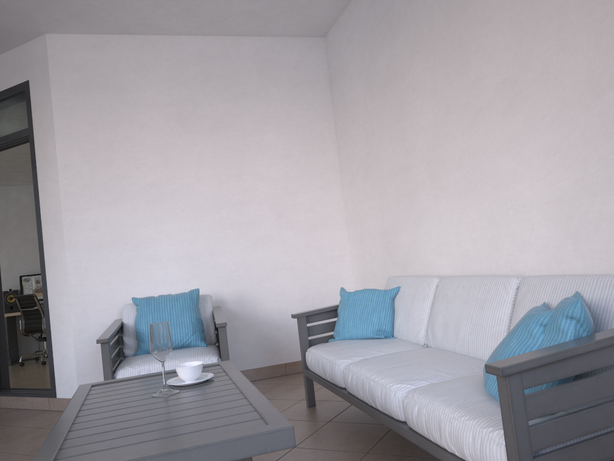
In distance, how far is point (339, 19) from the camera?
4427mm

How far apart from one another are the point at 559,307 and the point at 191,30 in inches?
146

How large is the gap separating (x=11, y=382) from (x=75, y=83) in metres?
3.94

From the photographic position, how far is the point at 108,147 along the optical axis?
13.7ft

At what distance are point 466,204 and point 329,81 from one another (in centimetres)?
228

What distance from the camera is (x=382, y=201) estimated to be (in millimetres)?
3950

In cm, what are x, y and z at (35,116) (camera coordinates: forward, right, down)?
(419, -214, -90)

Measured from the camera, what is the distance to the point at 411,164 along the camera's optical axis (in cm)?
349

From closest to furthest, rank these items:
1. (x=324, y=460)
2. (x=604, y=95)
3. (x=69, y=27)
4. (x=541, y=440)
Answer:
(x=541, y=440) → (x=604, y=95) → (x=324, y=460) → (x=69, y=27)

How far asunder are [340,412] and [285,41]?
3.15 meters

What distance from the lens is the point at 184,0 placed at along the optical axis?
3864 millimetres

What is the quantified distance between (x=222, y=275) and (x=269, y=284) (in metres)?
0.40

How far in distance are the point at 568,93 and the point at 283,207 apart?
2709 millimetres

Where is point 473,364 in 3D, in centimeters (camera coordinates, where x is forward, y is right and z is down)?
(231, 72, 58)

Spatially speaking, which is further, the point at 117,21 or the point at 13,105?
the point at 13,105

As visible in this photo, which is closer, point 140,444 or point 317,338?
point 140,444

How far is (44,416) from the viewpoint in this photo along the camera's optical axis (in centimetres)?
397

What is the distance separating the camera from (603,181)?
6.75 ft

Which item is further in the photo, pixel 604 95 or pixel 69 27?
pixel 69 27

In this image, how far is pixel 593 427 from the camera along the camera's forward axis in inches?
59.1

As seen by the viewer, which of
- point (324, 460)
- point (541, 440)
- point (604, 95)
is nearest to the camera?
point (541, 440)

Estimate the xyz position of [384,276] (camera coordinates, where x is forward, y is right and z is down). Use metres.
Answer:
(4.05, 0.59, 0.35)

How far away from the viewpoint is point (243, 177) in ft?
14.7
